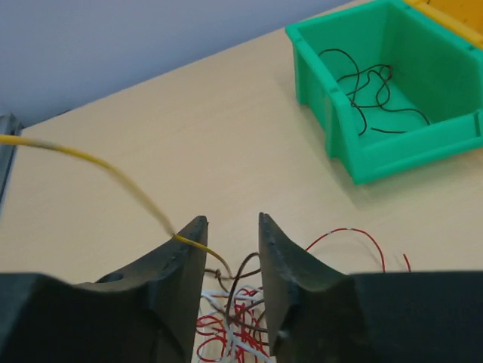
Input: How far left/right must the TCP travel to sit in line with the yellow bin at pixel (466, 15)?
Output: 25.5 centimeters to the right.
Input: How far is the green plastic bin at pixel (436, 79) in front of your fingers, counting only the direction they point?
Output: The green plastic bin at pixel (436, 79) is 16.2 centimeters ahead.
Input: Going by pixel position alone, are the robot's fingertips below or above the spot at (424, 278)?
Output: The robot's fingertips appear above the spot at (424, 278) in the picture.
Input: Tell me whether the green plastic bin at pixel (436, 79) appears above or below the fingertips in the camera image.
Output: In the camera image, the green plastic bin at pixel (436, 79) is above the fingertips.
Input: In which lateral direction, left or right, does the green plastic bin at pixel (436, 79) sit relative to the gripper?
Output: For the green plastic bin at pixel (436, 79), it's right.
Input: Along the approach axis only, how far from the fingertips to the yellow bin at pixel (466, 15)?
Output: Approx. 27.1 centimeters.
